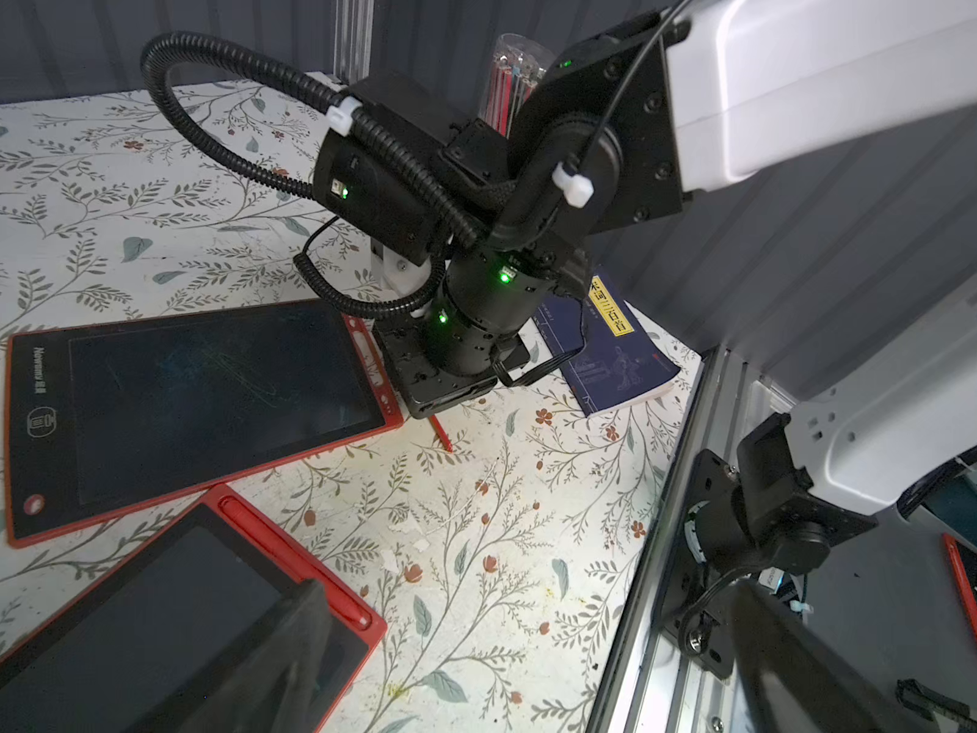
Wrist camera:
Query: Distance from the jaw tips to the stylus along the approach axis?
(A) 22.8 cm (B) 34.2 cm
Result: A
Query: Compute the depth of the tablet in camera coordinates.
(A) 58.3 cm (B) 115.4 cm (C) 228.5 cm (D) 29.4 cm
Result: D
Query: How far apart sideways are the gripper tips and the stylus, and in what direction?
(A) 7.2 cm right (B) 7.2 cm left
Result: B
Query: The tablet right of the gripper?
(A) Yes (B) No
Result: B
